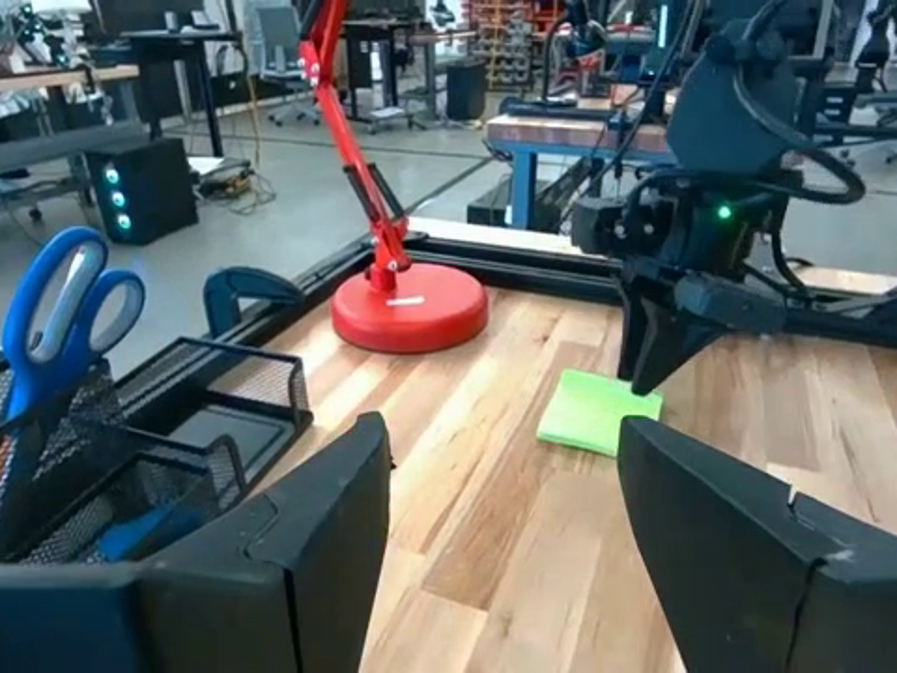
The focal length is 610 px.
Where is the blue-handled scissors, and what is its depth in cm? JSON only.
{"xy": [49, 363], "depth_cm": 29.0}
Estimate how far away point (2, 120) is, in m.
3.055
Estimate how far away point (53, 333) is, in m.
0.285
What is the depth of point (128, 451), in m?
0.340
